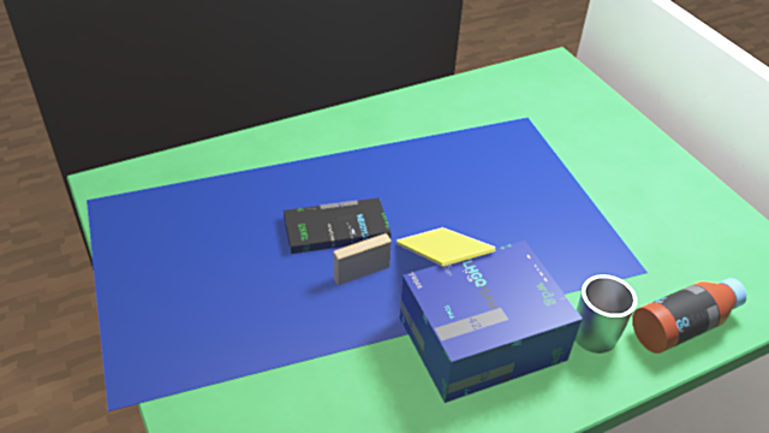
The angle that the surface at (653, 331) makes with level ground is 90°.
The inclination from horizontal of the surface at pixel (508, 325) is 0°.
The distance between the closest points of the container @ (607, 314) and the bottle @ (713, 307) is 1 cm.
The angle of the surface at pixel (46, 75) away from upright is 0°.
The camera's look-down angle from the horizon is 44°.
